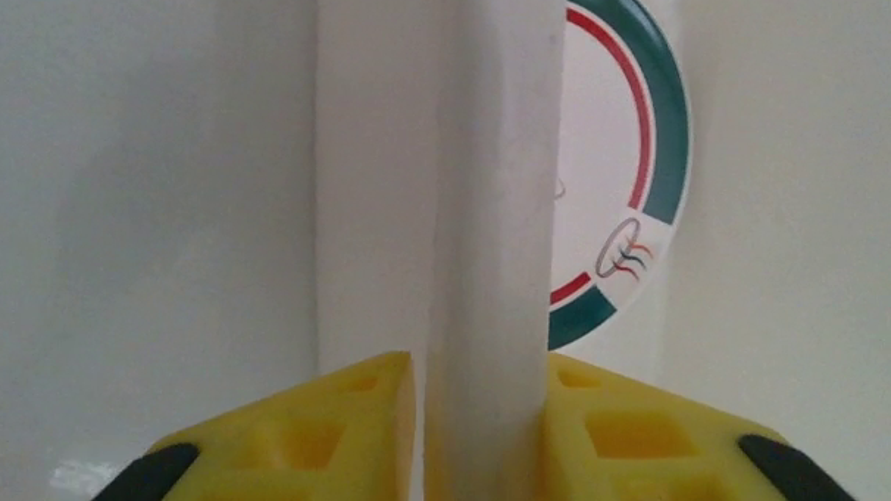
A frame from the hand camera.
> left or right: which way must the binned plate at [624, 157] be moved to line up with the gripper?
(A) right
(B) left
(B) left
> To put the translucent white rectangular plastic bin at [215, 8] at the binned plate at [624, 157], which way in the frame must it move? Choose up or down.
(A) down
(B) up
(A) down
> For horizontal centring in the photo, must the translucent white rectangular plastic bin at [215, 8] travel left or right?
(A) right
(B) left
(A) right
